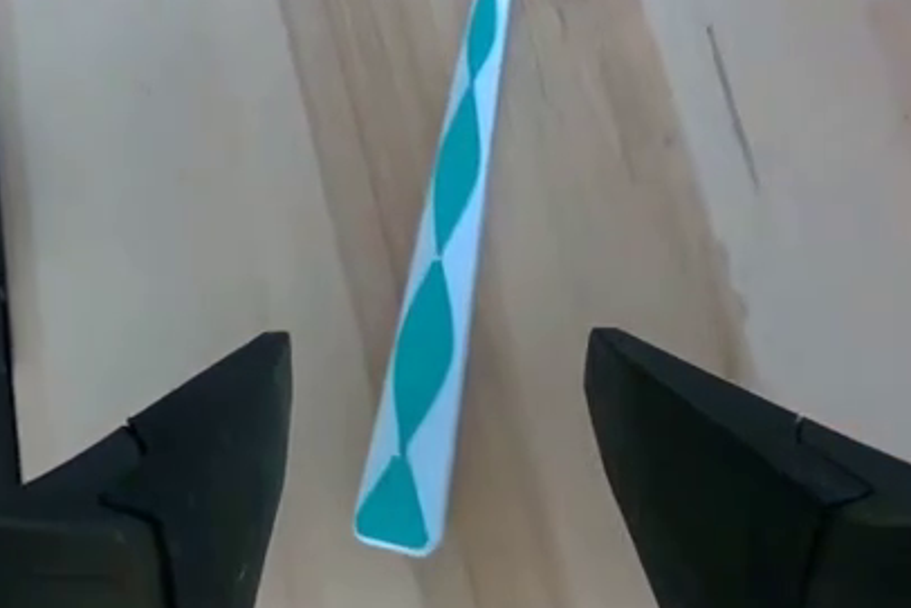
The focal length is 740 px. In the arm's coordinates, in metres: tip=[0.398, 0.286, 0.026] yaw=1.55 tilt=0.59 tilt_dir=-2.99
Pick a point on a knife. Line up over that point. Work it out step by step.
Knife: pixel (445, 272)
Where the gripper would land: (459, 374)
Offset right in the image ~ -0.002 m
Offset up in the image ~ 0.018 m
Image right, in the arm's axes = (cos(yaw), sin(yaw)) = (cos(1.55), sin(1.55)) = (0.021, 1.000)
Image up, in the arm's axes = (-sin(yaw), cos(yaw)) = (-1.000, 0.021)
Move = offset right * image right + offset up * image up = -0.002 * (0.021, 1.000) + 0.018 * (-1.000, 0.021) = (-0.018, -0.002) m
New position = tip + move = (0.398, 0.286) + (-0.018, -0.002) = (0.380, 0.284) m
Length of the move = sqrt((-0.018)**2 + (-0.002)**2) = 0.018 m
Lined up before the move (within 0.02 m)? 0.018 < 0.02, so yes
